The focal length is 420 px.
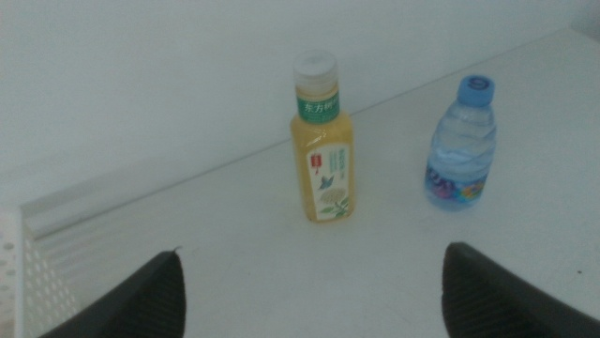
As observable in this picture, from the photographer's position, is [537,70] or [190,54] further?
[537,70]

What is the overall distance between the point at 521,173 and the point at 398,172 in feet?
0.480

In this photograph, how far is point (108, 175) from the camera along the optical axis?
0.519 meters

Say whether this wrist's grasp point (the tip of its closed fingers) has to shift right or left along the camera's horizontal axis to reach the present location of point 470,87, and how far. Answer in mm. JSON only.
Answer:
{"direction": "right", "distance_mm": 147}

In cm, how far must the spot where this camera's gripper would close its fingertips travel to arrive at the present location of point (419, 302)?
33.9

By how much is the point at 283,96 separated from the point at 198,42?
13.7 cm

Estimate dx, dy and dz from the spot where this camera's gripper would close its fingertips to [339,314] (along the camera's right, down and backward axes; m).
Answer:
(0.031, 0.114, -0.303)

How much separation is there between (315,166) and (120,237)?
0.882 feet

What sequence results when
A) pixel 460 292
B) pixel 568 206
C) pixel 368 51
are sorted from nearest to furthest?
1. pixel 460 292
2. pixel 568 206
3. pixel 368 51

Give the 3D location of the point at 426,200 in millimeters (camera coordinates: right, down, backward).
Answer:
(146, 35, -511)

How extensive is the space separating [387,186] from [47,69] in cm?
39.1

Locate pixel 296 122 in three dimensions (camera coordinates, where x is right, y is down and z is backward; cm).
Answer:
(-0.8, -4.8, -41.9)

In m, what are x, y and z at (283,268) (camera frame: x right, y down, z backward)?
(-0.023, 0.107, -0.467)

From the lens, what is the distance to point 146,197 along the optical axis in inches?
22.18

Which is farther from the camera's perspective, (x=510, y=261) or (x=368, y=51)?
(x=368, y=51)

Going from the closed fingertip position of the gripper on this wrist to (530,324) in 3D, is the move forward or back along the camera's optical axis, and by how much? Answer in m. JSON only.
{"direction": "back", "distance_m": 0.041}

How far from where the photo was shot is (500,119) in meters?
0.593

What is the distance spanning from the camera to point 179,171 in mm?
562

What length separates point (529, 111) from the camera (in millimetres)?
599

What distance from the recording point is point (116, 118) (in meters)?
0.475

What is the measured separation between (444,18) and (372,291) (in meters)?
0.389

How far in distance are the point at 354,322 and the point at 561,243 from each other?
9.25 inches

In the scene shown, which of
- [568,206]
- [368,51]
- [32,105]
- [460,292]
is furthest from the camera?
[368,51]

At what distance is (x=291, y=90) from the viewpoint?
1.821 ft

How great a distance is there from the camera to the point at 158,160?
537 millimetres

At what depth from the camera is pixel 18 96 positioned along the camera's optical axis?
414 mm

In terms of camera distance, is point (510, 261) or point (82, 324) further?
point (510, 261)
